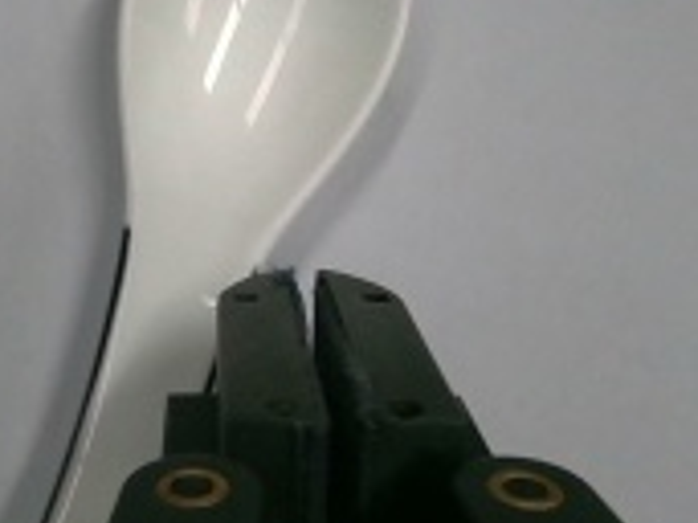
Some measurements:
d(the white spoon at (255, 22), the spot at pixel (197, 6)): 0.009 m
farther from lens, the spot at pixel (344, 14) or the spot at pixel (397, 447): the spot at pixel (344, 14)
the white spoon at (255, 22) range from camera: 0.132 m
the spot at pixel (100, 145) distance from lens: 0.133 m
